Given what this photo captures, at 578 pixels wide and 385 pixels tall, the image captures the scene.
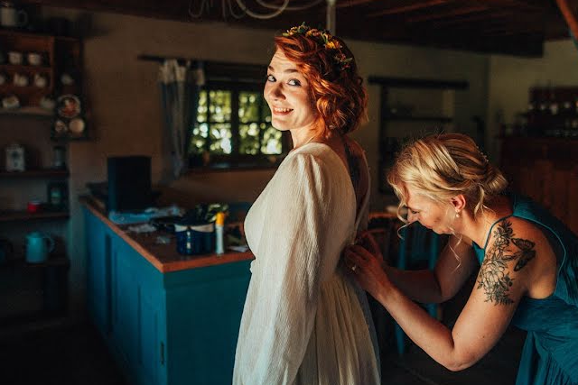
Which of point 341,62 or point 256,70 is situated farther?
point 256,70

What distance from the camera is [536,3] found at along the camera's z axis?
3.45m

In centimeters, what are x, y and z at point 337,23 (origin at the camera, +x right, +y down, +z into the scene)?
(51, -177, 529)

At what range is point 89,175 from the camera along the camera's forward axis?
176 inches

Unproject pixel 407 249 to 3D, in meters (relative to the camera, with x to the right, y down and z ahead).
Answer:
(0.85, 0.41, 3.70)

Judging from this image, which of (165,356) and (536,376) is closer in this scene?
(536,376)

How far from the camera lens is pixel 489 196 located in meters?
1.37

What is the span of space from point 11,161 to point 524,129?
18.1ft

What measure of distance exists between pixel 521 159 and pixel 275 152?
280 cm

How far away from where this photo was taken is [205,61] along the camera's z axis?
191 inches

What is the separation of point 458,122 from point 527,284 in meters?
5.91

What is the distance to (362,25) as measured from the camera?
5.45 meters

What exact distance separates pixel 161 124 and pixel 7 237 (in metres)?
1.55

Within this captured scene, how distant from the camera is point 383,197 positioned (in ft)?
20.8

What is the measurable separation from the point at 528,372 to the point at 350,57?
1120 millimetres

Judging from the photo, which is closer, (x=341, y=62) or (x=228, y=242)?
(x=341, y=62)

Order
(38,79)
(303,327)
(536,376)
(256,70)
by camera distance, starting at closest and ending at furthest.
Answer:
(303,327), (536,376), (38,79), (256,70)

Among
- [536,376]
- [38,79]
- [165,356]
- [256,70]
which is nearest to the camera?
[536,376]

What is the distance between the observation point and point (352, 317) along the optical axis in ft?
4.94

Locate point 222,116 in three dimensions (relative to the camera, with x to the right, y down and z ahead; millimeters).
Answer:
(-651, -751, 5082)

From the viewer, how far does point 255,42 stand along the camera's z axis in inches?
202

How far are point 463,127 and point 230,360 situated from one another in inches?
209

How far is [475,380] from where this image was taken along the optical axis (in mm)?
3332
